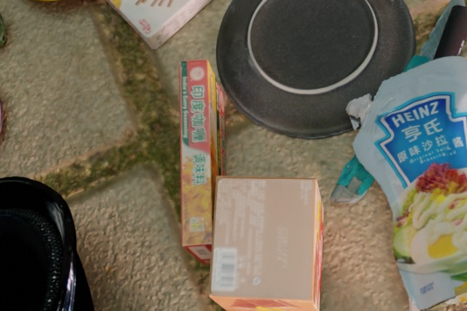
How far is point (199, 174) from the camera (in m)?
0.653
